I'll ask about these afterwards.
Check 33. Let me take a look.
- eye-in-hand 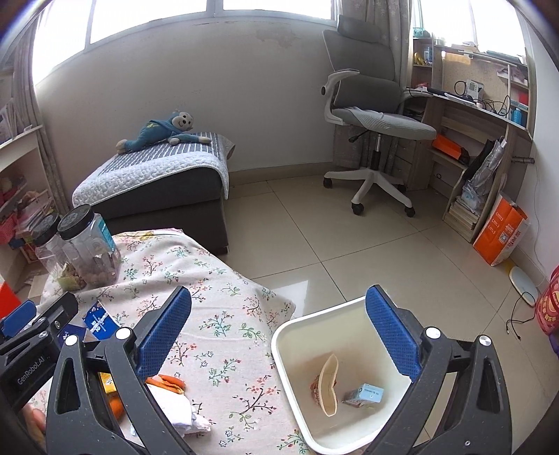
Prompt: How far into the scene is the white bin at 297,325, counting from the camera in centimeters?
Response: 30.8

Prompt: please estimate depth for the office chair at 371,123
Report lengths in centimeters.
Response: 76.2

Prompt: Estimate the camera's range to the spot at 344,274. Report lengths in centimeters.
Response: 73.1

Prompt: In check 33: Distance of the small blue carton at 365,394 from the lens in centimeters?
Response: 30.7

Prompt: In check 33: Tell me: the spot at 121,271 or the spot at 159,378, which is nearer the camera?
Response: spot at 159,378

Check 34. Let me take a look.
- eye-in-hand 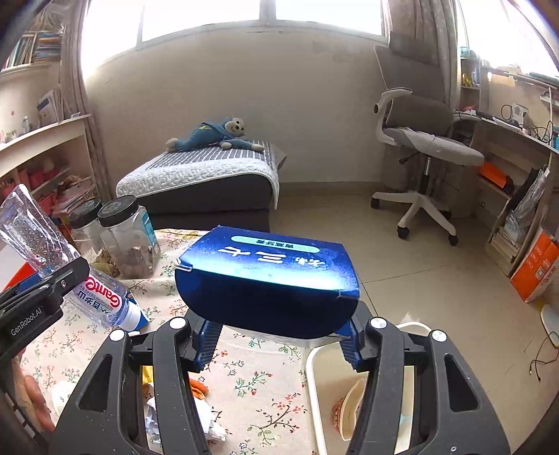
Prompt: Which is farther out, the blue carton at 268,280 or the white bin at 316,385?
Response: white bin

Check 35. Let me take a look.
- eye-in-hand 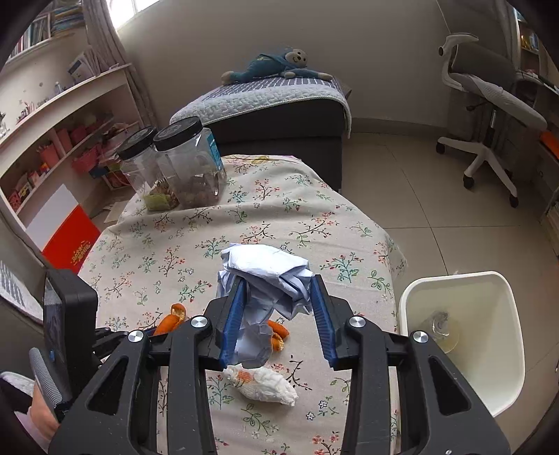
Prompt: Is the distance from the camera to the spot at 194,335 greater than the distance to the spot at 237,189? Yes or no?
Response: no

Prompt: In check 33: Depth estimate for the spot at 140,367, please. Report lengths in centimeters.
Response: 5.3

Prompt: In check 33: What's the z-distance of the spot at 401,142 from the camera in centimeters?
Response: 119.7

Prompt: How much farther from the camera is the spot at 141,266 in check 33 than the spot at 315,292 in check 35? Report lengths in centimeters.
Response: 28.5

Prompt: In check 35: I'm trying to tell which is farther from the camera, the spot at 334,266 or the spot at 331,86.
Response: spot at 331,86

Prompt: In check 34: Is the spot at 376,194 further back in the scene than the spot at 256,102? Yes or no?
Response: yes

